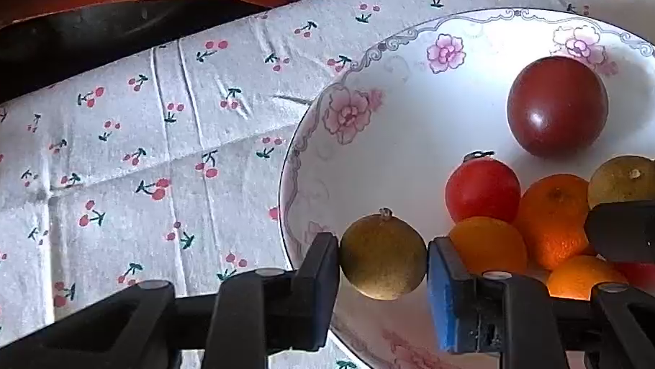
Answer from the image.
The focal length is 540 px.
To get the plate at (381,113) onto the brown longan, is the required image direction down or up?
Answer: down
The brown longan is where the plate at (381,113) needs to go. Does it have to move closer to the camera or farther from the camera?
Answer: closer
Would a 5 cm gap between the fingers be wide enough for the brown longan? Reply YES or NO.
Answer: YES.
